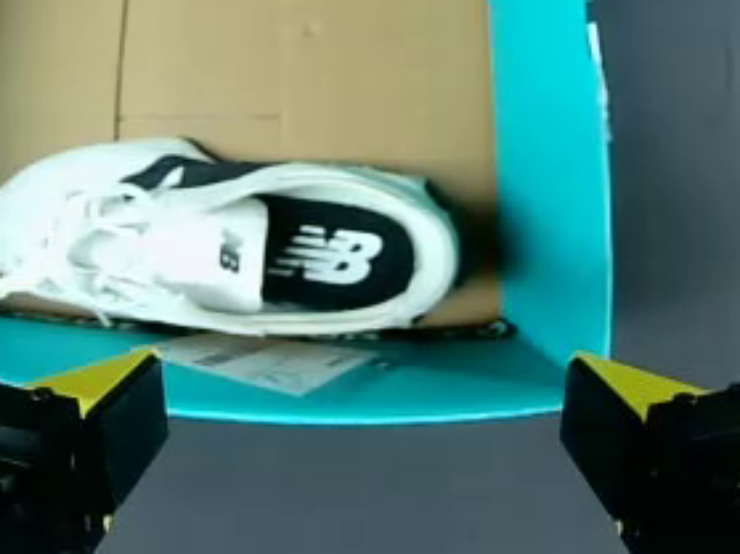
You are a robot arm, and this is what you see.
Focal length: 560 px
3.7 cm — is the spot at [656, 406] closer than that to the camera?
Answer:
no
